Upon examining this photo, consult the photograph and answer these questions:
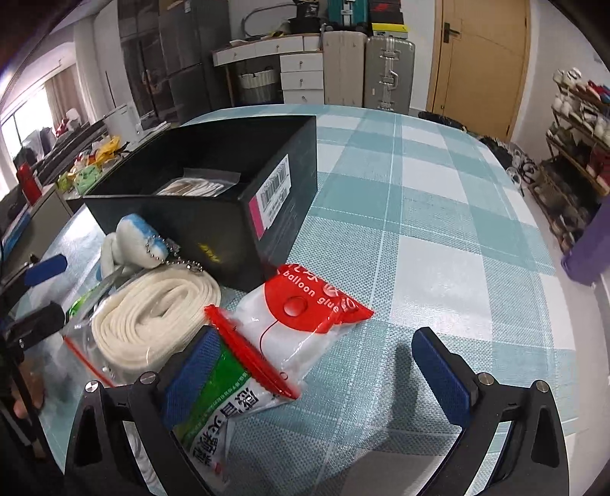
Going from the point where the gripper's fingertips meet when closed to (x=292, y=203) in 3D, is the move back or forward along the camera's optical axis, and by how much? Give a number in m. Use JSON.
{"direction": "forward", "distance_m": 0.020}

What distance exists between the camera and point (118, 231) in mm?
99

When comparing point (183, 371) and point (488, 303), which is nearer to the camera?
point (183, 371)

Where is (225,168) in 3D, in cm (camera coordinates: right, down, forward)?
(-9.3, -9.8, 21.2)

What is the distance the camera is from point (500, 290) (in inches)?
5.47

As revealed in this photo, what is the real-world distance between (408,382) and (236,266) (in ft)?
0.374

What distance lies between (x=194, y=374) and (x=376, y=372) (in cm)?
9.0

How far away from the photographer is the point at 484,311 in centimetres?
13.0

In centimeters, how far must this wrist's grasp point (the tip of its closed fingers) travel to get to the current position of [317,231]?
8.0

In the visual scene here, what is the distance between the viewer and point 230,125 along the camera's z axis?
0.564 feet

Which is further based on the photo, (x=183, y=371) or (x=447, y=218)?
(x=447, y=218)

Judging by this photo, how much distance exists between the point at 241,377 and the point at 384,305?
91 mm

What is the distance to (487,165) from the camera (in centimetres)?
27.2

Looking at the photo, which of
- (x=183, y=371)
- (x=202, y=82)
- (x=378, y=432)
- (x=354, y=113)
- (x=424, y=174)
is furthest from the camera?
(x=202, y=82)

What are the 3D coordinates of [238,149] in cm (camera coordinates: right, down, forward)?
(-7.3, -10.7, 19.1)

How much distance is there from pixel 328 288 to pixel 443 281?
8.8cm

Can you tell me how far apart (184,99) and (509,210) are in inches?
102.82

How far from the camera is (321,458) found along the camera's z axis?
86 mm

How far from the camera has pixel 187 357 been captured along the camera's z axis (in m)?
0.078

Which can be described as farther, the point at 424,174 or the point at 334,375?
the point at 424,174

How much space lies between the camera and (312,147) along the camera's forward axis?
0.164 m

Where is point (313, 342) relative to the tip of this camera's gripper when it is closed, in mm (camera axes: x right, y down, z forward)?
(-3, -2, -28)

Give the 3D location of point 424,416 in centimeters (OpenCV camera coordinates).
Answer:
(5.7, 8.1, 9.5)

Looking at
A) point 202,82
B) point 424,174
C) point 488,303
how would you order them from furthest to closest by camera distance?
point 202,82, point 424,174, point 488,303

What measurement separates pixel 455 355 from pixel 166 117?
3.170 meters

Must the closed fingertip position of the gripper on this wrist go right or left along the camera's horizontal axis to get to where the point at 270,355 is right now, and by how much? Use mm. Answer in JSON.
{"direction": "left", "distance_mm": 21}

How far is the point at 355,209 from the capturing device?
7.70 inches
